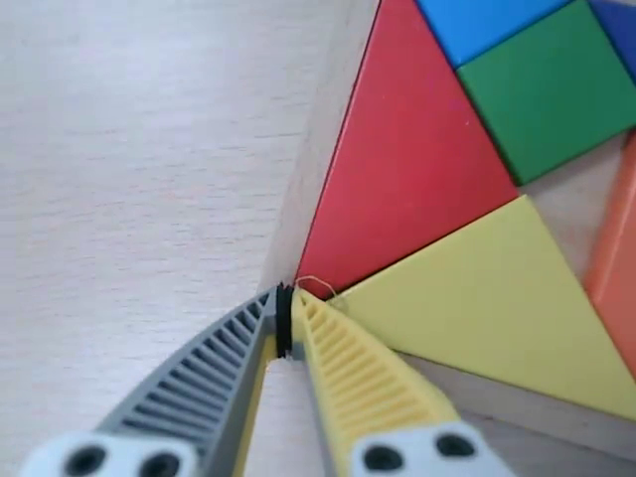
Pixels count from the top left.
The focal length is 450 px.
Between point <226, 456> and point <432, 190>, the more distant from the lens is point <432, 190>.
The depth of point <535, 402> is 0.131 m.
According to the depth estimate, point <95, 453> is 0.072 m from the camera.
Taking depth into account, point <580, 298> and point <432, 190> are 0.052 m apart.
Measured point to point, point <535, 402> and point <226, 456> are 0.096 m apart.
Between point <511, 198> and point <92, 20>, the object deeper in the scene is point <92, 20>.
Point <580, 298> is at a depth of 0.131 m.
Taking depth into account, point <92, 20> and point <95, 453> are 0.142 m apart.
